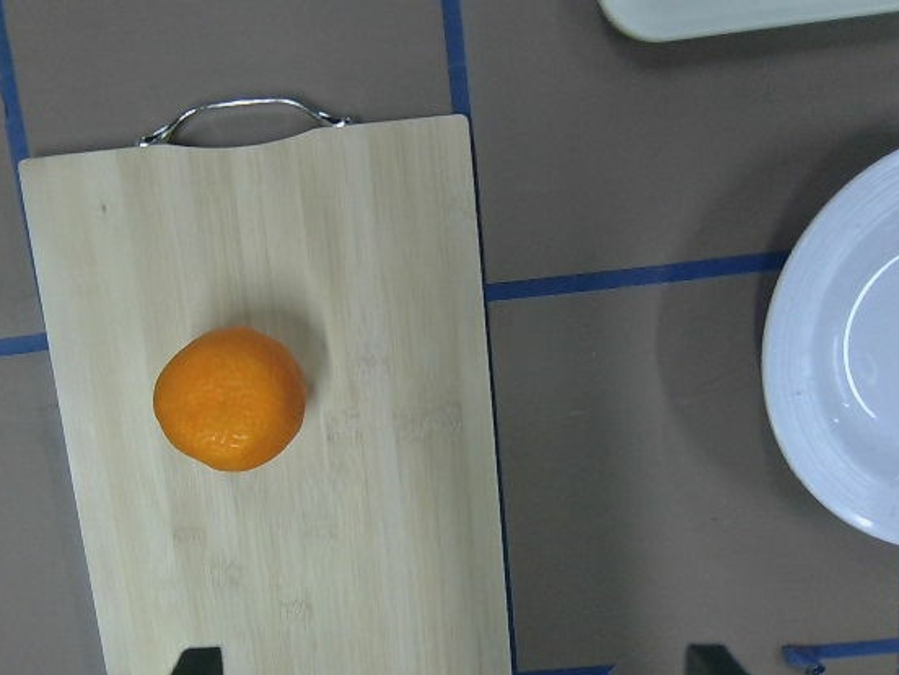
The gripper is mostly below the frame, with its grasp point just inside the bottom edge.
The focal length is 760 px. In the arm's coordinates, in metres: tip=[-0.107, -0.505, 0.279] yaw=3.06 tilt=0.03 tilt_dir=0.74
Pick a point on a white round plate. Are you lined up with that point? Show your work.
White round plate: pixel (834, 330)
Going straight down, the gripper lands at: (422, 432)
Offset right in the picture ≈ 0.223 m
Offset up in the picture ≈ 0.052 m
Picture right, in the arm's axes = (cos(yaw), sin(yaw)) = (cos(3.06), sin(3.06)) = (-0.997, 0.082)
Picture up, in the arm's axes = (-sin(yaw), cos(yaw)) = (-0.082, -0.997)
Move = offset right × picture right + offset up × picture up = 0.223 × (-0.997, 0.082) + 0.052 × (-0.082, -0.997) = (-0.227, -0.034) m
New position = tip + move = (-0.107, -0.505) + (-0.227, -0.034) = (-0.334, -0.539) m
Distance to move = √((-0.227)² + (-0.034)²) = 0.230 m
Lined up (within 0.02 m)? 0.230 ≥ 0.02, so no
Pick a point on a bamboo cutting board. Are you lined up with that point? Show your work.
Bamboo cutting board: pixel (339, 566)
Going straight down, the gripper lands at: (422, 432)
Offset right in the picture ≈ -0.051 m
Offset up in the picture ≈ -0.080 m
Picture right, in the arm's axes = (cos(yaw), sin(yaw)) = (cos(3.06), sin(3.06)) = (-0.997, 0.082)
Picture up, in the arm's axes = (-sin(yaw), cos(yaw)) = (-0.082, -0.997)
Move = offset right × picture right + offset up × picture up = -0.051 × (-0.997, 0.082) + (-0.080) × (-0.082, -0.997) = (0.057, 0.076) m
New position = tip + move = (-0.107, -0.505) + (0.057, 0.076) = (-0.050, -0.429) m
Distance to move = √(0.057² + 0.076²) = 0.095 m
Lined up (within 0.02 m)? 0.095 ≥ 0.02, so no
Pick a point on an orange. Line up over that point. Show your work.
Orange: pixel (230, 390)
Going straight down, the gripper lands at: (422, 432)
Offset right in the picture ≈ -0.092 m
Offset up in the picture ≈ 0.035 m
Picture right, in the arm's axes = (cos(yaw), sin(yaw)) = (cos(3.06), sin(3.06)) = (-0.997, 0.082)
Picture up, in the arm's axes = (-sin(yaw), cos(yaw)) = (-0.082, -0.997)
Move = offset right × picture right + offset up × picture up = -0.092 × (-0.997, 0.082) + 0.035 × (-0.082, -0.997) = (0.089, -0.042) m
New position = tip + move = (-0.107, -0.505) + (0.089, -0.042) = (-0.018, -0.547) m
Distance to move = √(0.089² + (-0.042)²) = 0.098 m
Lined up before moving (within 0.02 m)? 0.098 ≥ 0.02, so no
